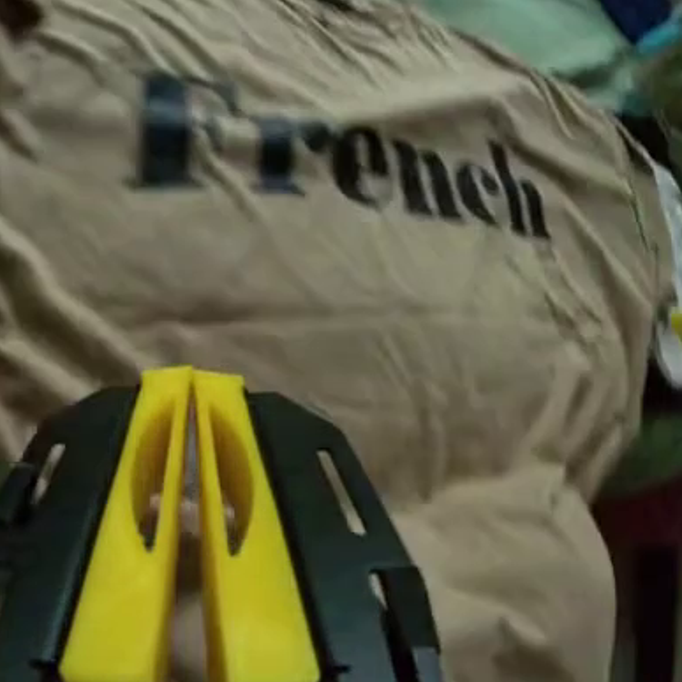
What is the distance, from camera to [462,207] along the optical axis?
373 millimetres

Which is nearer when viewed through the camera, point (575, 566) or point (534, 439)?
point (575, 566)

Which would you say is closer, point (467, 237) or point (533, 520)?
point (533, 520)

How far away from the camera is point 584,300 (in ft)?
1.379

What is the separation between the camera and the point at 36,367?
18.3cm

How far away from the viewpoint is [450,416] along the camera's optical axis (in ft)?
0.969

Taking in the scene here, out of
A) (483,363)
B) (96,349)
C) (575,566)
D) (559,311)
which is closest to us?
(96,349)

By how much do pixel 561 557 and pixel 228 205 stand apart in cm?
26.7

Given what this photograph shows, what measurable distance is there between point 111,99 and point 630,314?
45.8 cm

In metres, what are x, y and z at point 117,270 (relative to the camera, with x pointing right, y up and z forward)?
(-0.105, 0.036, 0.219)

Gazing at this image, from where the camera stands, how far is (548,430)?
1.123 ft

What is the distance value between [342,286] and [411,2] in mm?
365

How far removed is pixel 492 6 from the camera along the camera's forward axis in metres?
0.573

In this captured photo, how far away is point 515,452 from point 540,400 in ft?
0.157

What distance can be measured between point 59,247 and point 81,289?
0.95 inches

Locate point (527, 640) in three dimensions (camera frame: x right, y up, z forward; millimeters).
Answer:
(103, -143, 219)

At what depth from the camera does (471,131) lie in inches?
16.06

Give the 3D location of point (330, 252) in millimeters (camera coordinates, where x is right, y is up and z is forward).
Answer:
(-5, 51, 288)

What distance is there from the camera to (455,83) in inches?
16.45

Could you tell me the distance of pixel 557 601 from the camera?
9.42 inches

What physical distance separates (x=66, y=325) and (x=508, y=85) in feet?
1.506

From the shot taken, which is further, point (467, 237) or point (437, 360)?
point (467, 237)

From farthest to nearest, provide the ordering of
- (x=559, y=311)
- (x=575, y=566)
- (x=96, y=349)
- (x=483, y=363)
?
1. (x=559, y=311)
2. (x=483, y=363)
3. (x=575, y=566)
4. (x=96, y=349)
